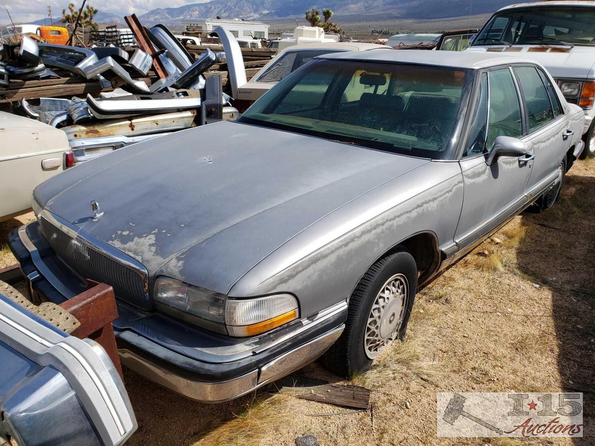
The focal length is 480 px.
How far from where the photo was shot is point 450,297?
3.47 metres

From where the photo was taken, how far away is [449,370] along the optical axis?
8.95 ft

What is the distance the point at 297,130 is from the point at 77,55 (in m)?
4.48

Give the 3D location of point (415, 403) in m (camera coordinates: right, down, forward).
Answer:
(0.62, 0.94, 2.49)

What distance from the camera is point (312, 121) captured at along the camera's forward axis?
321 cm

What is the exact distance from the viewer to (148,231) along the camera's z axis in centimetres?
213

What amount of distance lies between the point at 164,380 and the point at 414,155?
177 centimetres

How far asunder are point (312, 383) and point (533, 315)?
1712 mm

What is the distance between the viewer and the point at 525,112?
3498 millimetres

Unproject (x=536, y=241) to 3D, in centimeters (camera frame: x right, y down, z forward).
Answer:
(221, 17, 441)

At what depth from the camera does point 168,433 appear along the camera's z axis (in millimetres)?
2268

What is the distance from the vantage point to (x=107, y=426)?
1227 millimetres

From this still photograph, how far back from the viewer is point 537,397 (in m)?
2.56

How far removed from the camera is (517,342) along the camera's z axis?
2979 mm

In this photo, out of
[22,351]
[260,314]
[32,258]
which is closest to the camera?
[22,351]

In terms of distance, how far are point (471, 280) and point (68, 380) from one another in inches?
125

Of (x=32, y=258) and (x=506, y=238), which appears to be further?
(x=506, y=238)

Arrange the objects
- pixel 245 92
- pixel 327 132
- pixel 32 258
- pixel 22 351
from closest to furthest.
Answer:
pixel 22 351 → pixel 32 258 → pixel 327 132 → pixel 245 92

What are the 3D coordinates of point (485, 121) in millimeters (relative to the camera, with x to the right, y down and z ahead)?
(1178, -636, 2992)

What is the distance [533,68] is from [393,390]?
289 centimetres

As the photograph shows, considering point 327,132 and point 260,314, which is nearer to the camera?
point 260,314

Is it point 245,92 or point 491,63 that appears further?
point 245,92

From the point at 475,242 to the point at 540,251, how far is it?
1432 millimetres
